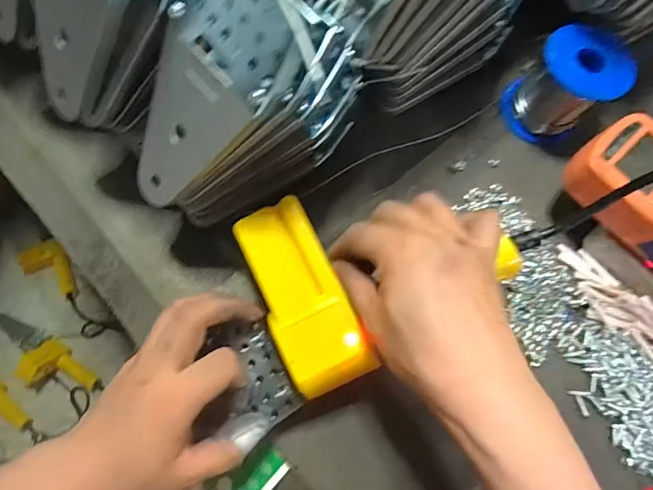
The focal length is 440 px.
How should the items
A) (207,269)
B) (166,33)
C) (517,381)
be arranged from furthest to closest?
(207,269)
(166,33)
(517,381)

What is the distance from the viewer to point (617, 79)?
1.162ft

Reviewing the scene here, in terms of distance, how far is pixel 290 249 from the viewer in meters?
0.26

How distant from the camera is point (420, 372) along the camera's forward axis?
19.6 cm

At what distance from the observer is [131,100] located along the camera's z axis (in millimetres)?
259

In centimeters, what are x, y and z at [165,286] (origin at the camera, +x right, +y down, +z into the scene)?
(-11.4, 2.9, 29.5)

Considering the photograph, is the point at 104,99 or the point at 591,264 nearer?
the point at 104,99

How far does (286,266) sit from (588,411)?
24.0cm

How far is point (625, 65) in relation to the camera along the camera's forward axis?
364 mm

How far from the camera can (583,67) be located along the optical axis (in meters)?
0.35

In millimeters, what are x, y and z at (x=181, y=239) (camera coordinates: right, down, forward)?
(-108, -4, 311)

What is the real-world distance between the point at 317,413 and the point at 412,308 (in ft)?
0.43

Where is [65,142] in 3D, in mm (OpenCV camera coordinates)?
(-204, -80, 320)

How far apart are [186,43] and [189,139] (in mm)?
46

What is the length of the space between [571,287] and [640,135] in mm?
116

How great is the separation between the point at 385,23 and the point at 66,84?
0.617 ft

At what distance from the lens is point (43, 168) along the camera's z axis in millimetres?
318

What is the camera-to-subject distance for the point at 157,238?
30.5cm

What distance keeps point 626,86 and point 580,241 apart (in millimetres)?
118

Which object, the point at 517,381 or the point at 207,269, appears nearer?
the point at 517,381

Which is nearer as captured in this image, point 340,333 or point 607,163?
point 340,333

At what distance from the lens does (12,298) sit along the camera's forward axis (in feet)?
3.39

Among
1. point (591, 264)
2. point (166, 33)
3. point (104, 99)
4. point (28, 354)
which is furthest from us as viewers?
point (28, 354)
